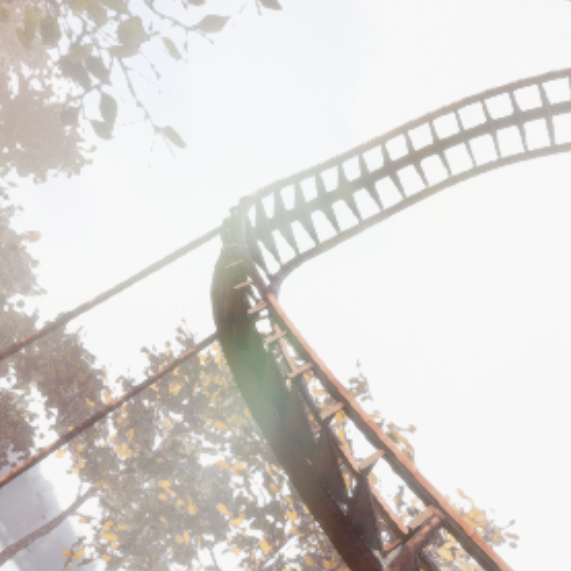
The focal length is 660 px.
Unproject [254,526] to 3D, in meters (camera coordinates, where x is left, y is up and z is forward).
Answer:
(1.72, -14.66, 42.11)

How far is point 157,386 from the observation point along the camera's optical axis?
234ft

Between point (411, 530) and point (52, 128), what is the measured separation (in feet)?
198

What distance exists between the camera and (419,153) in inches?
801

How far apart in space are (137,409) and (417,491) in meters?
55.9

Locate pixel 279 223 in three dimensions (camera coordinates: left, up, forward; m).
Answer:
(0.11, 1.78, 18.32)

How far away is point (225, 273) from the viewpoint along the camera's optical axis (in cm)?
1359

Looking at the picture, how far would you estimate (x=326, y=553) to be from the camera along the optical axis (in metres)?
44.7

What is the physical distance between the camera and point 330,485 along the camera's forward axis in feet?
31.4

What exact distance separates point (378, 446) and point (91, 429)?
56921mm

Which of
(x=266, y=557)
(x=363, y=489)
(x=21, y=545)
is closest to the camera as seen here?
(x=363, y=489)

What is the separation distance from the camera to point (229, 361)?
11821 millimetres

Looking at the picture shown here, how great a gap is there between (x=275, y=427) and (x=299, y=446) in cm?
48

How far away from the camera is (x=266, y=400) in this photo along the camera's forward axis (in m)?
10.7

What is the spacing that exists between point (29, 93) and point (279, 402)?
54212mm

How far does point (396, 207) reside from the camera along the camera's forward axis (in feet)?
64.5

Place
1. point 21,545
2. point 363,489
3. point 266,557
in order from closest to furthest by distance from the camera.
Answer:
point 363,489, point 266,557, point 21,545

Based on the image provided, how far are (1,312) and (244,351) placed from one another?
62.2 metres

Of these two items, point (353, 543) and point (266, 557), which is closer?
point (353, 543)

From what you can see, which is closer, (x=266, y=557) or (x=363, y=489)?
(x=363, y=489)

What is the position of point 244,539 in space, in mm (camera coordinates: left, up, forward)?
(3100, -20366, 55749)

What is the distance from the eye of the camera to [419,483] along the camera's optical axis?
7.82m
